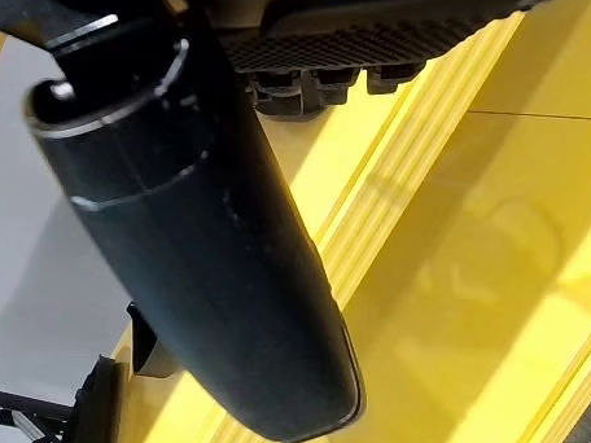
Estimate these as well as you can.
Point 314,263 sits 3 inches from the camera.
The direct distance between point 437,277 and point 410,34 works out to 20 inches.
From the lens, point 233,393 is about 3 inches away.
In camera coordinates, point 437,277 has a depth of 21 inches.
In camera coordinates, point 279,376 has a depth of 3 inches.
